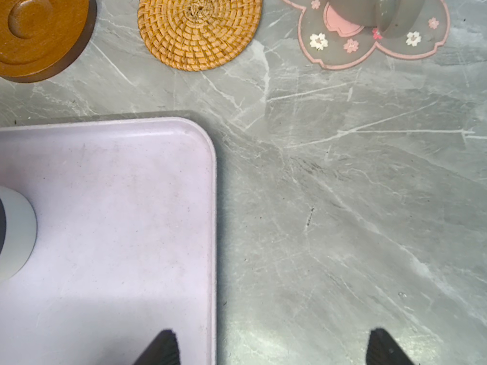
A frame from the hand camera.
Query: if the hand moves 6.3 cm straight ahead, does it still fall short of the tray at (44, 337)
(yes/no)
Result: yes
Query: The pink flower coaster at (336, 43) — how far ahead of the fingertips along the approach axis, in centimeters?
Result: 21.2 cm
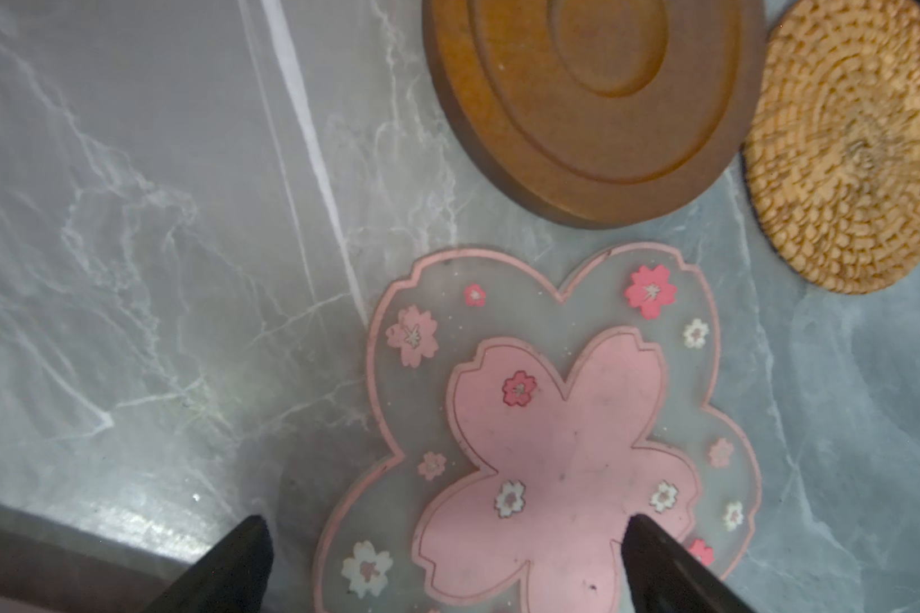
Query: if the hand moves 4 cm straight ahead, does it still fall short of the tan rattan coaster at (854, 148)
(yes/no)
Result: yes
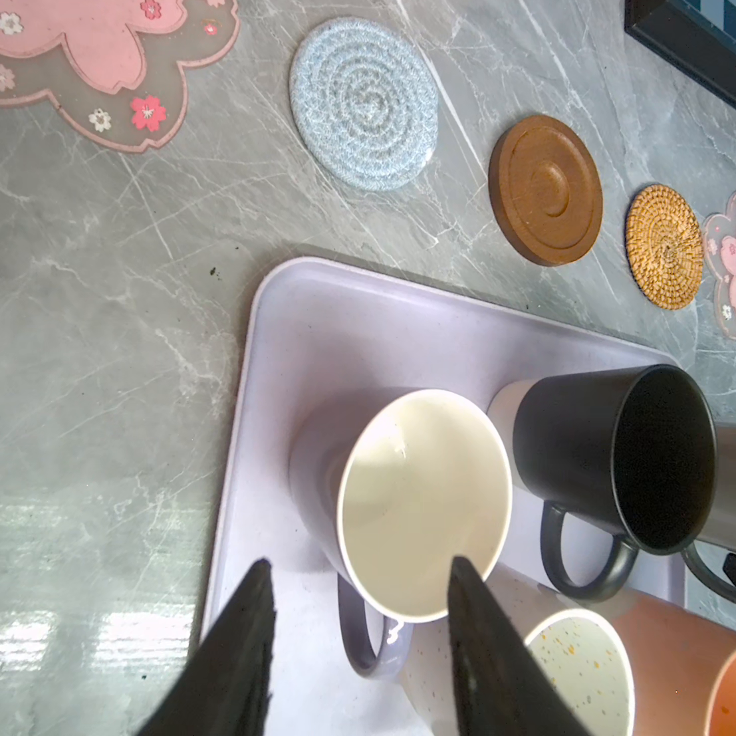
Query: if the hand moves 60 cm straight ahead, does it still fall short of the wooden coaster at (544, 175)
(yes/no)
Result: no
